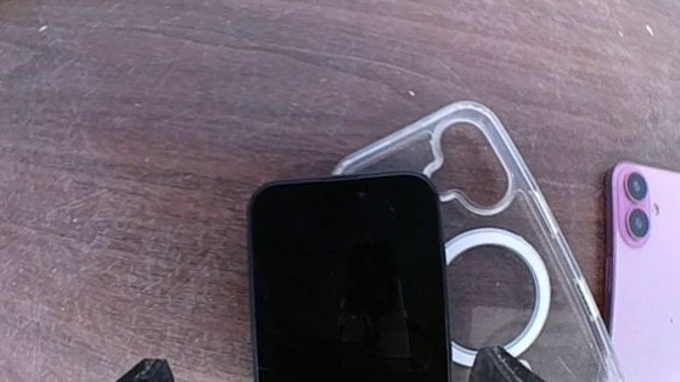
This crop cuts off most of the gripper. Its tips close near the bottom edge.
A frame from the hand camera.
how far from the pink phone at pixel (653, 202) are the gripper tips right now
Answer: ~0.180 metres
